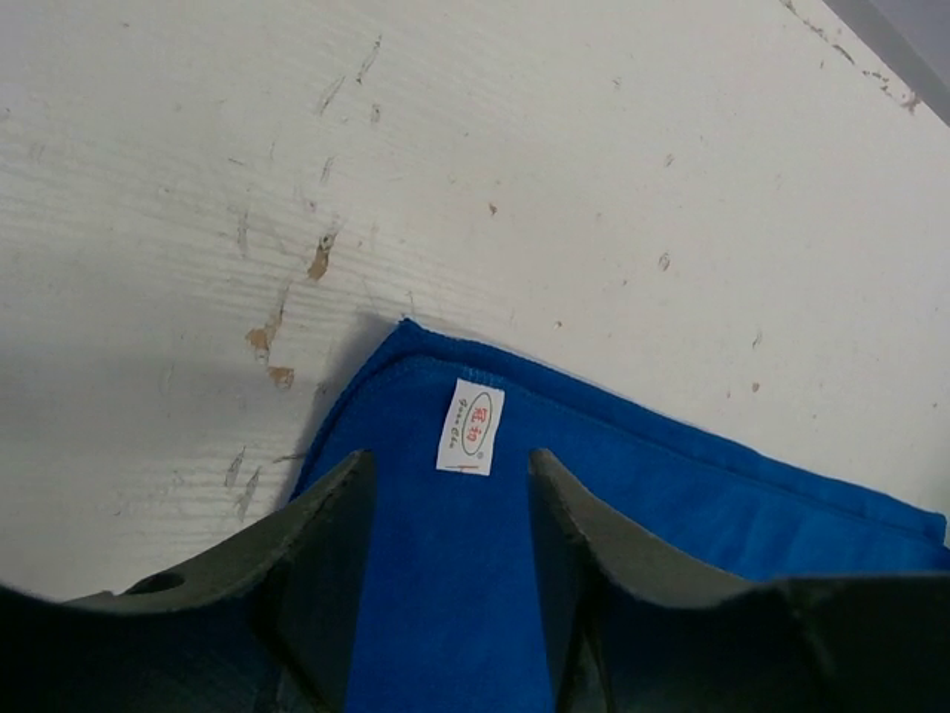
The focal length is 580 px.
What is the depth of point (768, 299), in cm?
32.1
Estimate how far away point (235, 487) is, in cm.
18.9
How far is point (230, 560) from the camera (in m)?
0.080
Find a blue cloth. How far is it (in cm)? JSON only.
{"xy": [450, 639], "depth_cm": 24.2}
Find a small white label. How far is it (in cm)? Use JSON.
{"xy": [472, 416], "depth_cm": 23.2}
